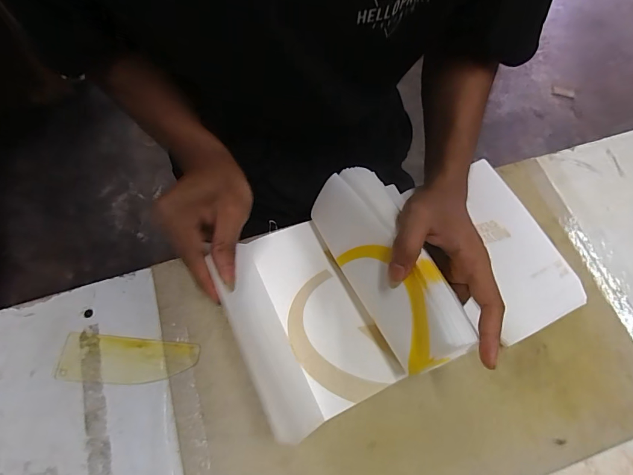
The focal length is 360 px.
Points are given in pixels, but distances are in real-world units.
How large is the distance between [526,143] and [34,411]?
5.044ft

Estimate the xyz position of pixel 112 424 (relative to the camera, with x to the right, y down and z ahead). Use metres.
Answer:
(-0.175, 0.161, 0.314)

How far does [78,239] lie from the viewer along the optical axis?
116.9 cm

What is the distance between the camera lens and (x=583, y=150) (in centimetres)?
44.2

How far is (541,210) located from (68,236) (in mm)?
1301

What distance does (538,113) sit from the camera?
1408 millimetres

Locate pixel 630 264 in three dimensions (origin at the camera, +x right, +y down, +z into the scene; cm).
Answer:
(33.5, 3.0, 38.4)

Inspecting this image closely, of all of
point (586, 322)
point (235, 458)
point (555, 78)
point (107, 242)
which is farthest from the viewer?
point (555, 78)

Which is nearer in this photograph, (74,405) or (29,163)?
(74,405)

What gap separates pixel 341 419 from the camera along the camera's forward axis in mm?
311

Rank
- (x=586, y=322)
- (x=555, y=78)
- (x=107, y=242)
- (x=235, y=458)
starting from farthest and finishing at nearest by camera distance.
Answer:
(x=555, y=78) → (x=107, y=242) → (x=586, y=322) → (x=235, y=458)

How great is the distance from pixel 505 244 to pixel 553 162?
0.146 m

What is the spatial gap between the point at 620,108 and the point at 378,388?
1.753m

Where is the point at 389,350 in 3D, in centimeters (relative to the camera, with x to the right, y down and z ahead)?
(6.6, 10.3, 32.8)

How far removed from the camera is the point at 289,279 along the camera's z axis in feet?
1.134

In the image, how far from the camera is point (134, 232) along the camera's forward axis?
1.151 meters

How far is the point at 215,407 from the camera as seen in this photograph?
0.315 meters

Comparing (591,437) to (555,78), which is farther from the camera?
(555,78)

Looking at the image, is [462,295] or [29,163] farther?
[29,163]

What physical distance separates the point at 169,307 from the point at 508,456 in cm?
32.8

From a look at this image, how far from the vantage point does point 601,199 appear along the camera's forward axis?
1.352ft

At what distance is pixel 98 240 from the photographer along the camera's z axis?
3.804ft

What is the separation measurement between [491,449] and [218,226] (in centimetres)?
29.6
